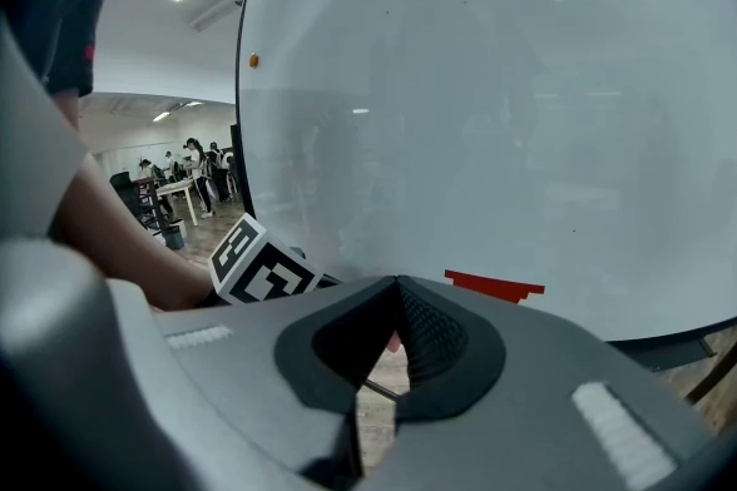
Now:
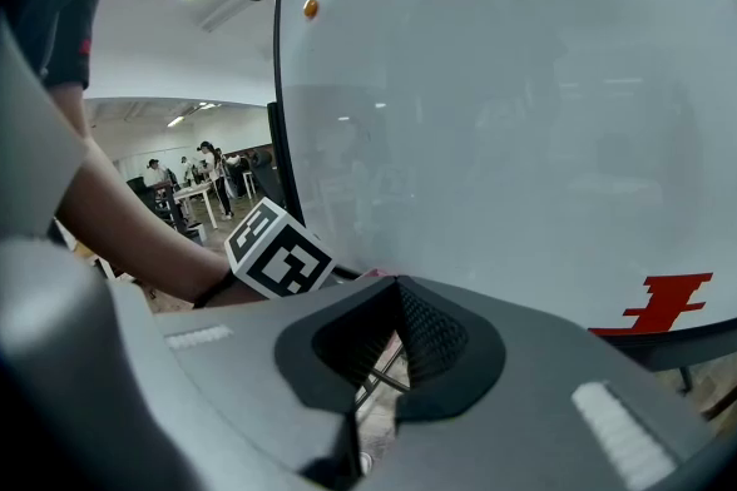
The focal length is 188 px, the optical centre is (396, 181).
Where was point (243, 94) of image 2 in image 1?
[229, 94]
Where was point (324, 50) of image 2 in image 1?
[259, 94]
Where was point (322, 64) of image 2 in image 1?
[258, 104]
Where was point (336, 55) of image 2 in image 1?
[264, 100]
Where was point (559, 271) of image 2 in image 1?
[376, 251]
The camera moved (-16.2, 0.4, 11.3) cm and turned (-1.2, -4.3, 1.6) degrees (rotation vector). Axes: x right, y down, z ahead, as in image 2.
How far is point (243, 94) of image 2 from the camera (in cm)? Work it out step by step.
In image 1: (229, 94)
Lens distortion: too large to triangulate
Estimated depth ≈ 311.2 cm
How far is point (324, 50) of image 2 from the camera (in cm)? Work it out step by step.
In image 1: (259, 94)
Lens distortion: too large to triangulate
Estimated depth ≈ 22.5 cm
